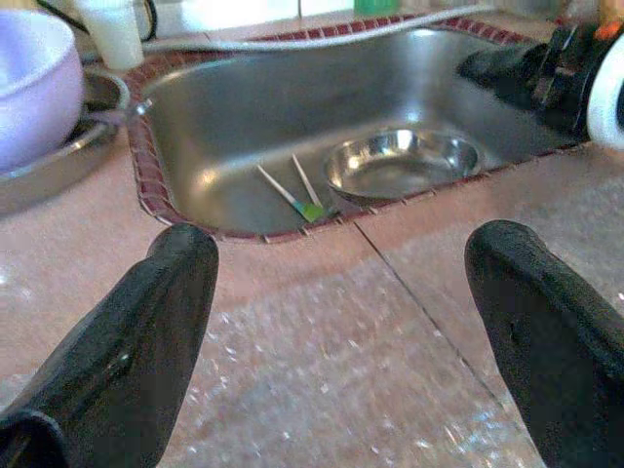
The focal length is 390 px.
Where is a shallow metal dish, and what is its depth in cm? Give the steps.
Location: (391, 165)
Edges: (329, 183), (466, 141)
Apparent span = √((466 - 329)² + (183 - 141)²) = 143 px
Real span ≈ 16.5 cm
Depth = focal length · real span / apparent span = 390 · 16.5 / 143 = 45.0 cm
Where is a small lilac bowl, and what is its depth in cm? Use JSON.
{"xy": [42, 87], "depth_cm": 21.1}
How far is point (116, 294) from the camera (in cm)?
6.9
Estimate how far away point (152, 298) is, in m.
0.069
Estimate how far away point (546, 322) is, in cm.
7.0
